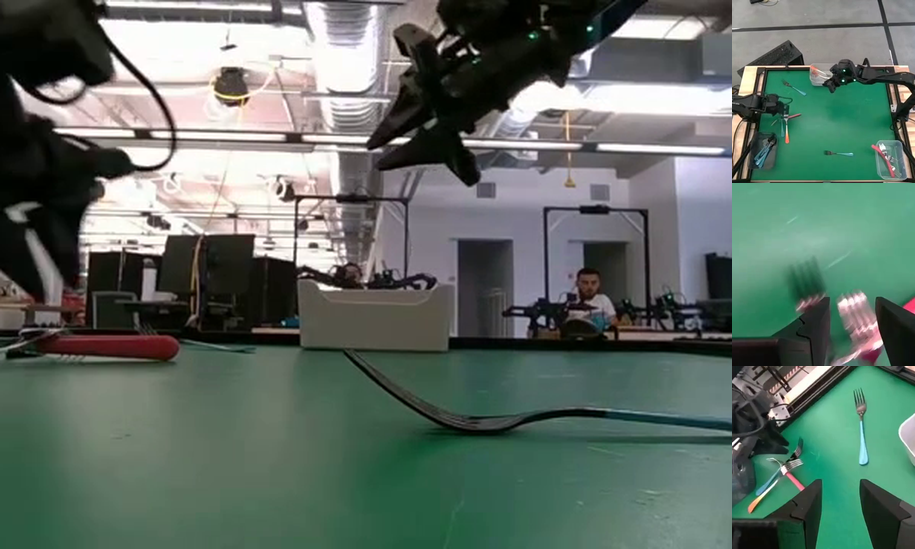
1. Is the red-pink-handled metal fork @ (863, 328) on the gripper's line, within 3cm? (Y/N)
N
2. How much farther forward along the approach axis is the red-pink-handled metal fork @ (863, 328) than the fingertips?
2.6cm
